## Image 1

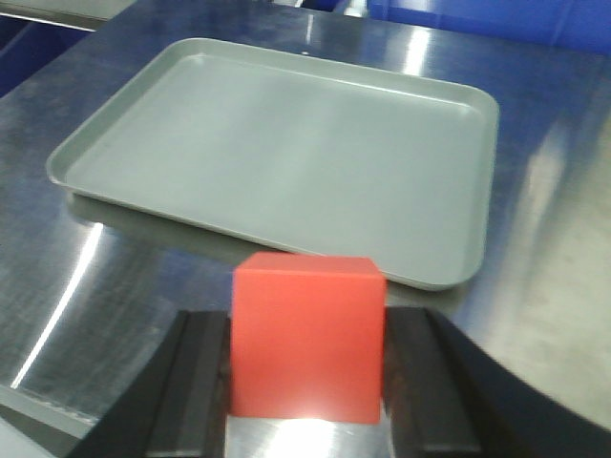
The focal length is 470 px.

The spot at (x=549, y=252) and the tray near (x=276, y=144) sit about 23 cm from each other.
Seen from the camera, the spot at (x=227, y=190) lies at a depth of 39 cm.
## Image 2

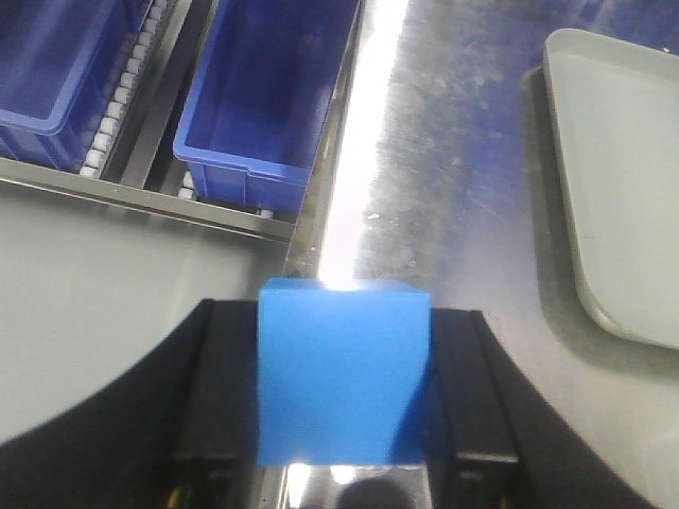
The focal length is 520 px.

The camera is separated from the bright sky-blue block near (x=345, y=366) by 10 cm.
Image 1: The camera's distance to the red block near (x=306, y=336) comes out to 10 cm.
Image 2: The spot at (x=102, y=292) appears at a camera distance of 105 cm.
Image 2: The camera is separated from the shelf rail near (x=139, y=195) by 91 cm.
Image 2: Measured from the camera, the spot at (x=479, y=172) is 32 cm away.
